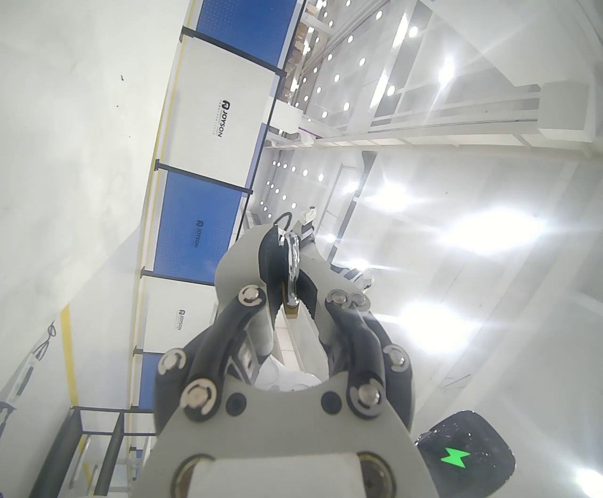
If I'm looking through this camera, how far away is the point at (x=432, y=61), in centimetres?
366.7

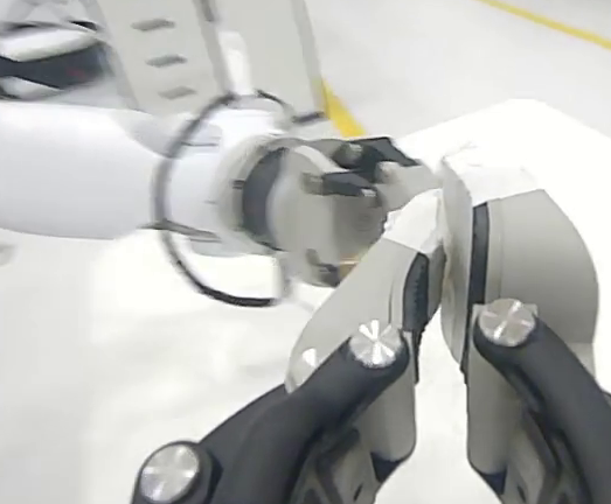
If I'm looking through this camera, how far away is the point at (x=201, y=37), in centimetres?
210.6

